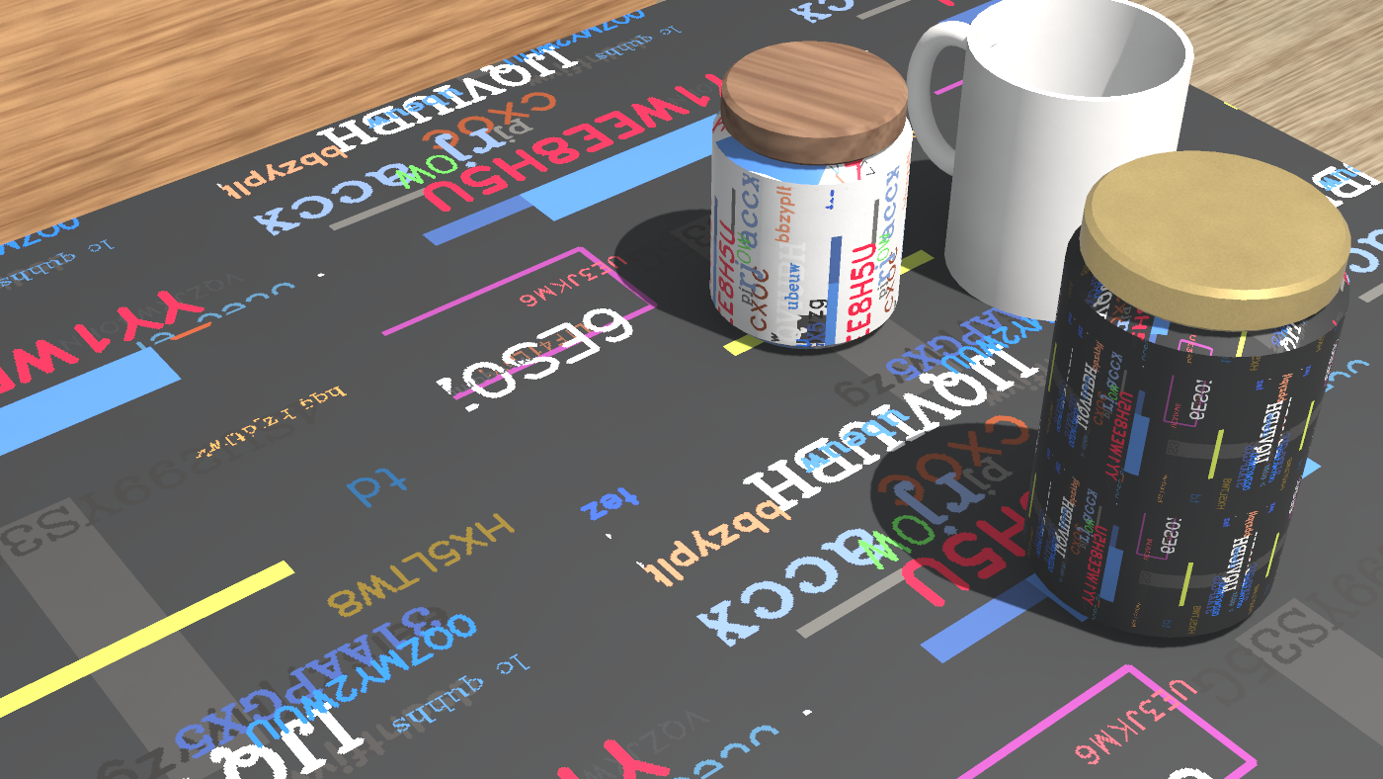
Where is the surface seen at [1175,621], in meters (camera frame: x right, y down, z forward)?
(0.157, 0.075, 0.635)

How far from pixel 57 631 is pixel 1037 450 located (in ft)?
1.08

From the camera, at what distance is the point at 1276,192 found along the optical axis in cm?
59.8

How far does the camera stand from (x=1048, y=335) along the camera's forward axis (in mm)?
776

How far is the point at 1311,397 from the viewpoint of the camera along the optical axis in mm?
592

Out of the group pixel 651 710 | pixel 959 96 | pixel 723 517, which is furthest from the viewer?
pixel 959 96

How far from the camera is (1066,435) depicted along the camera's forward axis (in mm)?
619

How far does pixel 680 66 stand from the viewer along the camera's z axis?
3.084 ft

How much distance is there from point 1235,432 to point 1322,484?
0.460 ft

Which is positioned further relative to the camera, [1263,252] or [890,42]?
[890,42]

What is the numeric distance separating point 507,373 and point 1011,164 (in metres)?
0.21

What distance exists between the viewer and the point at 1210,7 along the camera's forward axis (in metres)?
2.96

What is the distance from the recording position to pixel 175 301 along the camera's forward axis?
0.79 m

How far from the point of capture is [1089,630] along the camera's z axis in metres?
0.65

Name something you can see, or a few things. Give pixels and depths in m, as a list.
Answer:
- jar [809,194]: 0.716 m

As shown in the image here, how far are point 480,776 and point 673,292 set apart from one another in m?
0.26

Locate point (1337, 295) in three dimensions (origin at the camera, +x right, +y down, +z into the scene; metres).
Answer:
(0.193, -0.028, 0.585)

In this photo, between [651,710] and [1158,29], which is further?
[1158,29]
